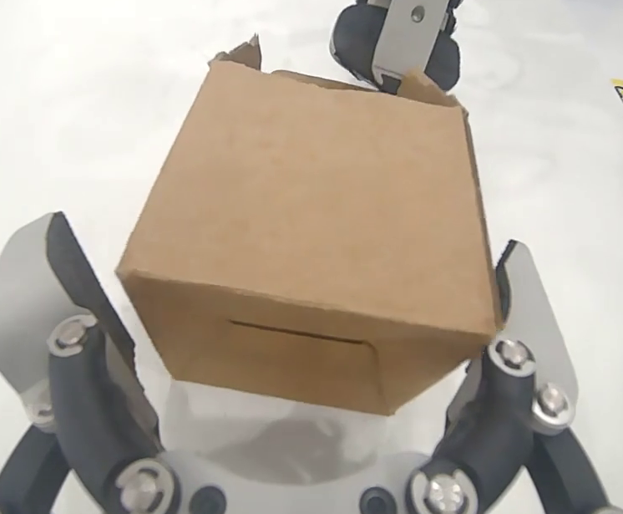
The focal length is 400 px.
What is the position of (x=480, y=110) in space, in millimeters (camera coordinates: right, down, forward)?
(114, -98, 263)

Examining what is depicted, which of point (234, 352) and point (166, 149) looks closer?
point (234, 352)

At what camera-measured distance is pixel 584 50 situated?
1.082 ft

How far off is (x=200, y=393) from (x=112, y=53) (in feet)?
0.736

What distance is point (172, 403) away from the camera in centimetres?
14.4

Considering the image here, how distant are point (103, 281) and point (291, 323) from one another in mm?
111

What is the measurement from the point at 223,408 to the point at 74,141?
0.518 feet

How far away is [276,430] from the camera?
0.476ft

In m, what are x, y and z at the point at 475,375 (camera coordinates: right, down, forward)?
(0.034, 0.024, 0.085)

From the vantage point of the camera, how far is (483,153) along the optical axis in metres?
0.239

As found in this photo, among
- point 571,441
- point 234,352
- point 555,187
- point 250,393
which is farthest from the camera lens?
point 555,187

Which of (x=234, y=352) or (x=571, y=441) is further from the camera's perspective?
(x=234, y=352)

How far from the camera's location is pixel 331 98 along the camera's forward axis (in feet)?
0.384

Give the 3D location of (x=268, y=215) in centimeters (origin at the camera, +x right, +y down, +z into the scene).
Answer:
(-1.0, -1.0, 9.3)

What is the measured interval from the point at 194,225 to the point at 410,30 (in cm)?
12.2

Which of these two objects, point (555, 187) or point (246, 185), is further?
point (555, 187)

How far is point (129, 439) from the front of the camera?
6.7cm

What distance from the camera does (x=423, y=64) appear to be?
0.155 m

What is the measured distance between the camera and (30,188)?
18.3 centimetres

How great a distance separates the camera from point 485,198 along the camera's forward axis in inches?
8.64

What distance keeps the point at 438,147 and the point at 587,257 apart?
0.484ft

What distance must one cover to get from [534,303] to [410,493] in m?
0.059

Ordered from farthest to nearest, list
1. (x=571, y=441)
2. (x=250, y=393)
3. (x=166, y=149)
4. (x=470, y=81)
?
(x=470, y=81) > (x=166, y=149) > (x=250, y=393) > (x=571, y=441)
